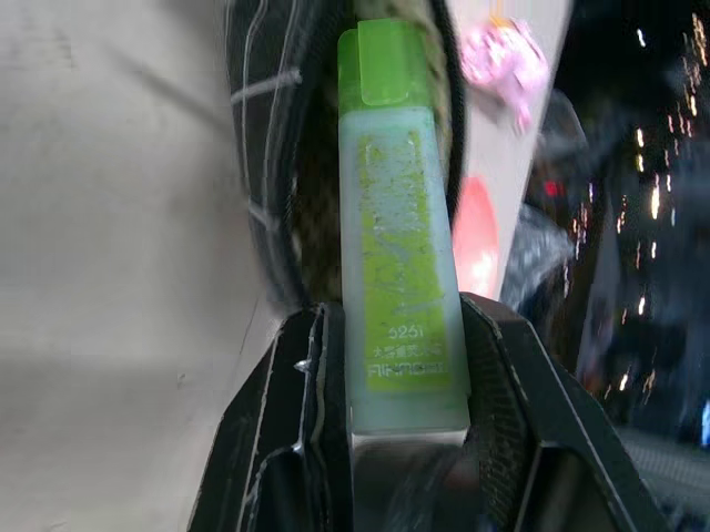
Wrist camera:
So which is further, the point at (511, 26) or the highlighter seen at (397, 233)?
The point at (511, 26).

Could you estimate how far the point at (124, 225) is from the camera in cm?
Approximately 17.4 cm.

How far away from the viewer does the point at (398, 423) sit in cm?
8.2 cm or so.

Out of the point at (385, 343) and the point at (162, 238), which one is the farther away?
I think the point at (162, 238).

